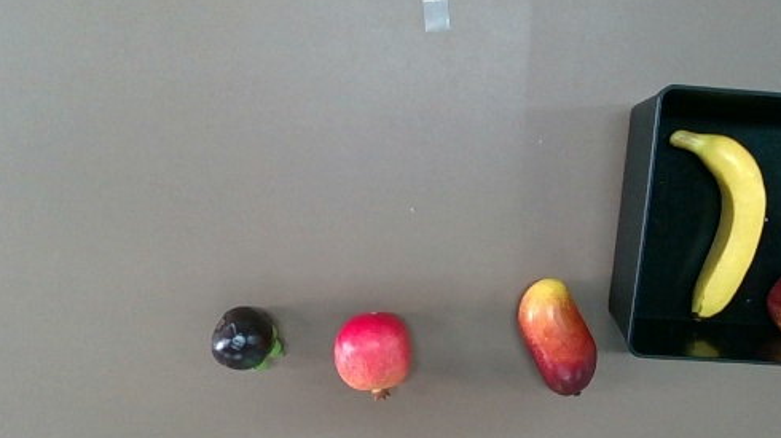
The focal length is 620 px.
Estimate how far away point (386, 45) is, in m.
0.60
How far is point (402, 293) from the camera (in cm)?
64.7
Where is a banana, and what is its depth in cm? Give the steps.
Position in the image: (722, 155)
Edge pixels: (713, 135), (734, 296)
Apparent size = √((734 − 713)² + (296 − 135)²) = 162 px
Actual size ≈ 16.0 cm
Distance = focal length × actual size / apparent size = 620 × 16.0 / 162 = 61.2 cm
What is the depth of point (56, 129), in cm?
61.7
